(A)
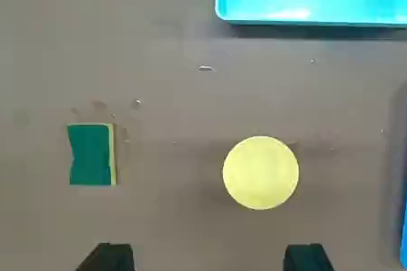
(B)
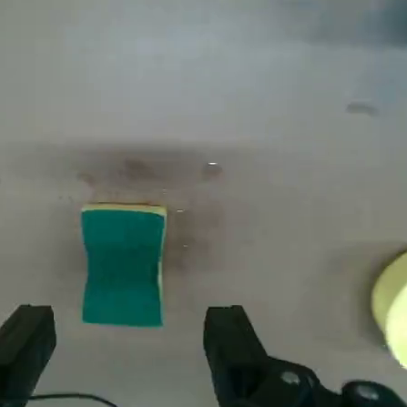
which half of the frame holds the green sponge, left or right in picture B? left
